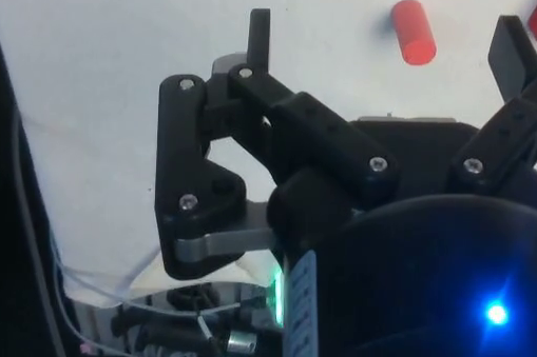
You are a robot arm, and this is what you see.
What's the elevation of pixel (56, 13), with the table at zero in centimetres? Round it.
0

